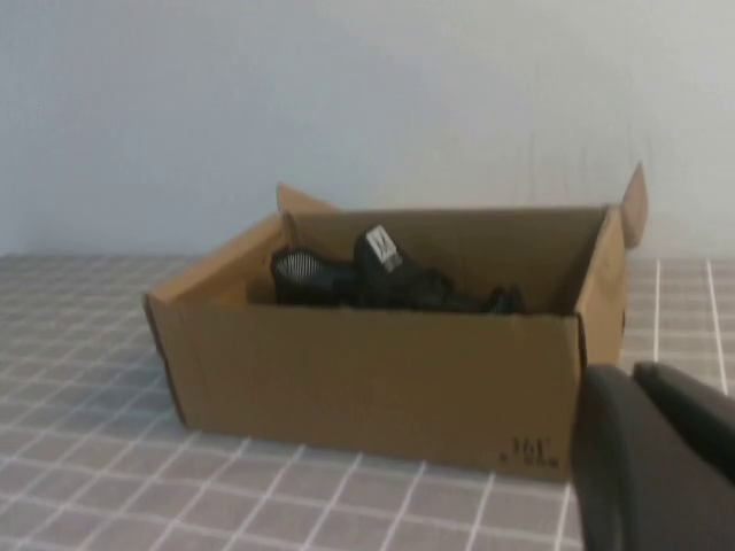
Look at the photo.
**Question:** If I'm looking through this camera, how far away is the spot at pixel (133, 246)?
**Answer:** The distance from the camera to the spot at pixel (133, 246) is 1022 millimetres.

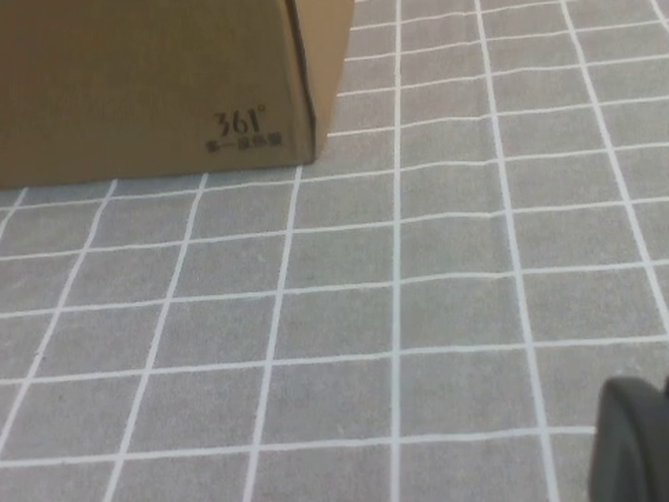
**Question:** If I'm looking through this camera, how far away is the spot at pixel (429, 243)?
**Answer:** The distance from the camera to the spot at pixel (429, 243) is 349 millimetres.

